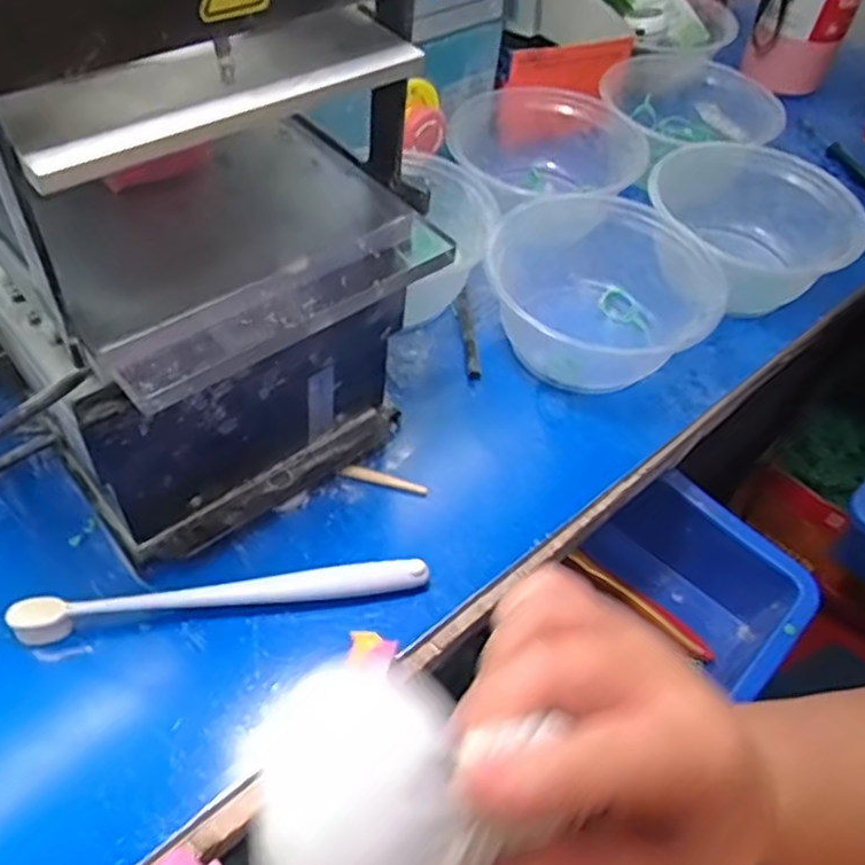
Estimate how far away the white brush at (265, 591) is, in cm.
34.5
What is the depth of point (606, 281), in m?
0.424
